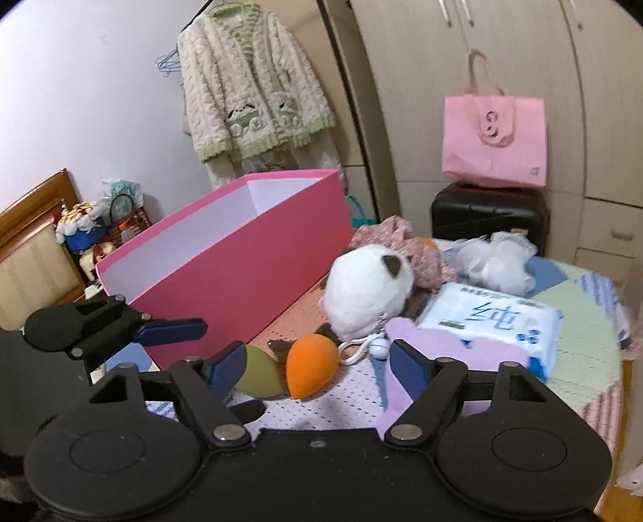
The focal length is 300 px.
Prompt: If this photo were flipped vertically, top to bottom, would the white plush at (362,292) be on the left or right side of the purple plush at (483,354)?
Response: left

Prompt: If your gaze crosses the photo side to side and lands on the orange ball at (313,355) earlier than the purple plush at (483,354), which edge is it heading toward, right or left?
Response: right

